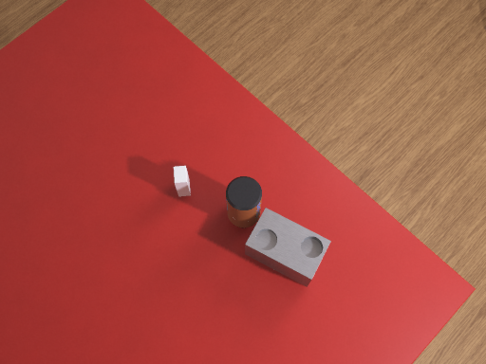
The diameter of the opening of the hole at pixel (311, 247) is 0.040 m.
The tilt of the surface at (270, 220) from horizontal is 0°.
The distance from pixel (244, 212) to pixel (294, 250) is 0.114 m.
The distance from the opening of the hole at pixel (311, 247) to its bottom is 0.016 m.
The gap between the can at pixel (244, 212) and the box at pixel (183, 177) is 0.081 m.
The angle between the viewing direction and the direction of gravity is 21°.
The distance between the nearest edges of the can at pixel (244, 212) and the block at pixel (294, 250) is 0.009 m.
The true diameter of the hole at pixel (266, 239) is 0.040 m.
